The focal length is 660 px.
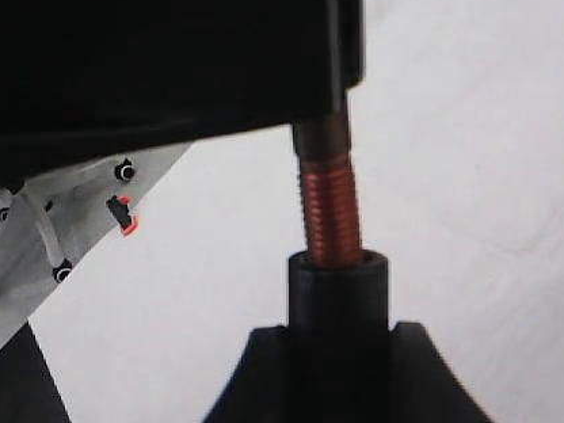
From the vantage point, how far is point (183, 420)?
1.630 ft

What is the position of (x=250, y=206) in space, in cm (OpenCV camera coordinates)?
(-2.8, -0.4, 58.3)

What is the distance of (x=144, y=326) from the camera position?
0.58m

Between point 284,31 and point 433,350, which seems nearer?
point 284,31

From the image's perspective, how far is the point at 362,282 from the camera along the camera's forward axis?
4.12 inches

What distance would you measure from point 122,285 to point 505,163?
0.37 meters

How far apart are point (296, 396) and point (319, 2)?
0.205 feet

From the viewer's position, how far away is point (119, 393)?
1.815 feet

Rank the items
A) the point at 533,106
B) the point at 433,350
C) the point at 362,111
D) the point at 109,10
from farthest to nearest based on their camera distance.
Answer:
the point at 362,111 → the point at 533,106 → the point at 433,350 → the point at 109,10

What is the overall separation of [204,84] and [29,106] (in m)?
0.02

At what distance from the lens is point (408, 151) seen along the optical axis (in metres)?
0.51

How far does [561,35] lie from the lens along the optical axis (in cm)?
47.5

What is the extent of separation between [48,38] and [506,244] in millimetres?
376

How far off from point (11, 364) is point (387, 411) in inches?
24.84

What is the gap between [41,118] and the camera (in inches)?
3.30

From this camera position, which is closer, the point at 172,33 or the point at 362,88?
the point at 172,33

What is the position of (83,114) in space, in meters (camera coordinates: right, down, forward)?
(-0.025, -0.012, 0.084)

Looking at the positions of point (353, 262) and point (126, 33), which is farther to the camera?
point (353, 262)

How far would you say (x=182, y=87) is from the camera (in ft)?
0.27

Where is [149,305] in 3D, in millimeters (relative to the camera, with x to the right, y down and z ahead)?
(-114, 81, 591)

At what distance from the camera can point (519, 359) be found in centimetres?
37.0

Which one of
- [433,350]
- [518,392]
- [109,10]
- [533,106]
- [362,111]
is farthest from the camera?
[362,111]

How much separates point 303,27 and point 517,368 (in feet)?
1.10
